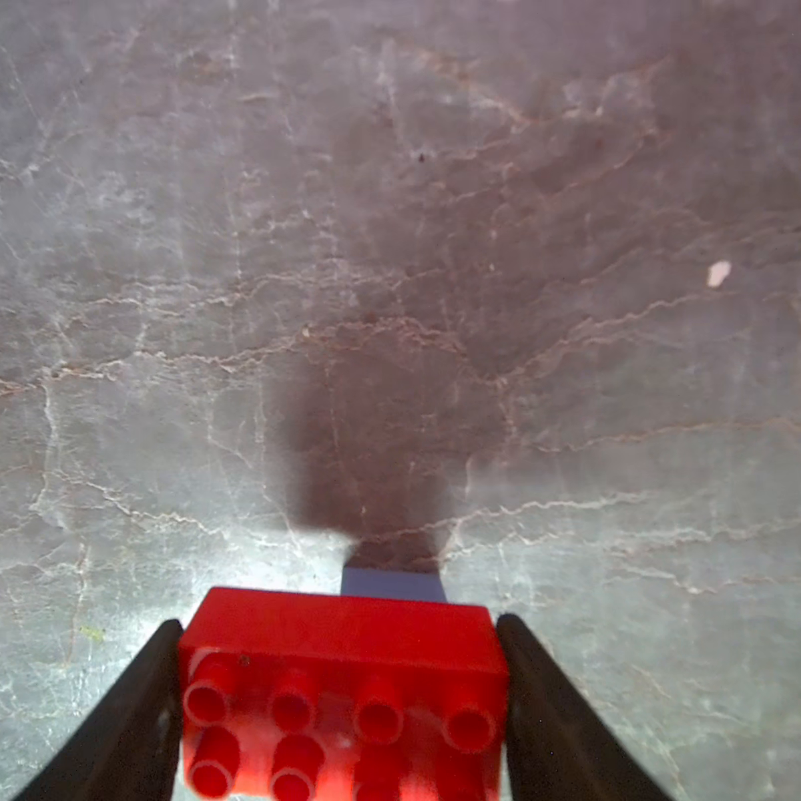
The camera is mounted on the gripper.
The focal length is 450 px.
**Question:** Robot, how far are your fingertips from the joined lego block in mm? A rough figure will do. Return JSON.
**Answer:** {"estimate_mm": 12}

